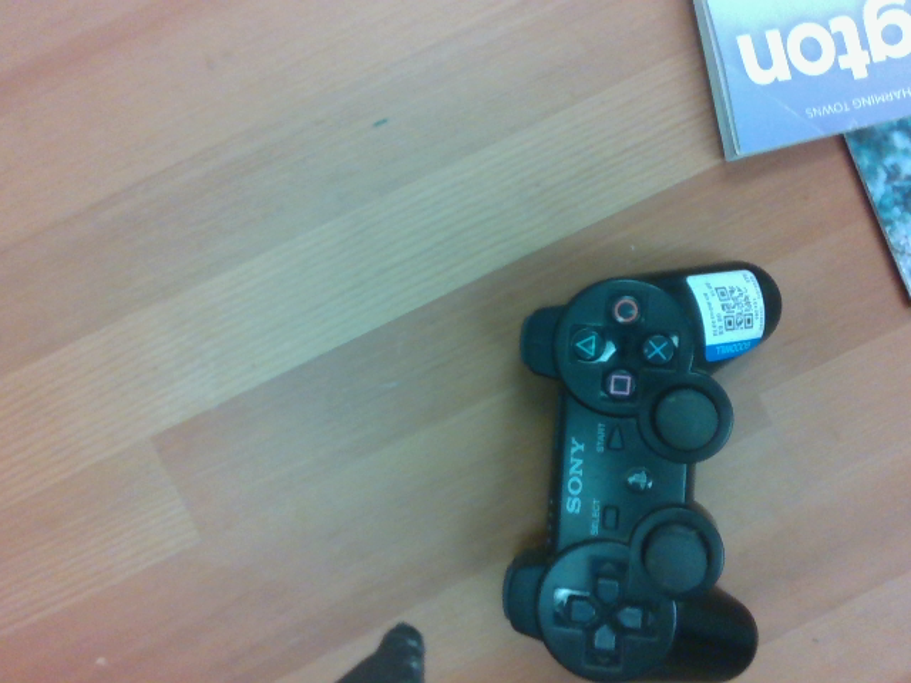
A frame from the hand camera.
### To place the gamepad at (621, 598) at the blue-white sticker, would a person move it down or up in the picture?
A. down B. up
B.

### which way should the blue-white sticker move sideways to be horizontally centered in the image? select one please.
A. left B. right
A.

